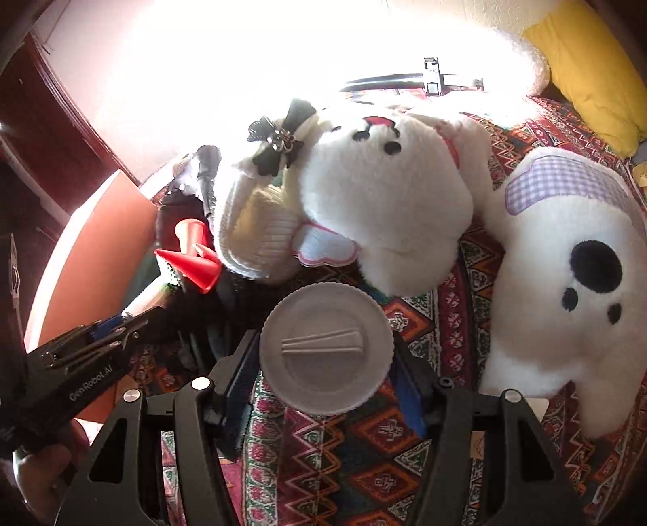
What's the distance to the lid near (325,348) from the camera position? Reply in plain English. Estimated at 10.2 cm.
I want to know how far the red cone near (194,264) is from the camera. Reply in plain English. About 16.4 cm.
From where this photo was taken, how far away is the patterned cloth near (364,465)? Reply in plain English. Roughly 12.0 cm.
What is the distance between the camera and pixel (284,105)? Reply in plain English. The depth is 13.9 cm.
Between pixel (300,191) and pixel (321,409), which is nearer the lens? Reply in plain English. Pixel (321,409) is nearer.
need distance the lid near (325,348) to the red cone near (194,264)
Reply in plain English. 11.7 cm
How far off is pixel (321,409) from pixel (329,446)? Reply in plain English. About 7.1 cm, straight-line.
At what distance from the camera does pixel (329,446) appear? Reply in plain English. Its depth is about 13.2 cm.
